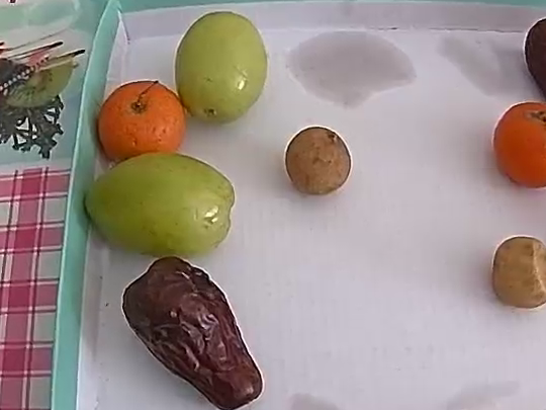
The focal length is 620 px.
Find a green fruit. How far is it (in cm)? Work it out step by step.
Location: (161, 203)
Opposite edges: (84, 202), (231, 206)
Span in pixels = √((231 − 84)² + (206 − 202)²) = 147 px
Actual span ≈ 5.3 cm
Depth = focal length × actual span / span in pixels = 620 × 5.3 / 147 = 22.4 cm
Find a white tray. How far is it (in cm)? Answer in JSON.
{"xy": [374, 322], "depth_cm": 21.4}
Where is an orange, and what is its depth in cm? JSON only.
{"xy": [531, 135], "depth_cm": 21.3}
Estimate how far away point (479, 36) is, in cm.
27.9
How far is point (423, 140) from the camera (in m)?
0.250
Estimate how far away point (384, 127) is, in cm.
25.6
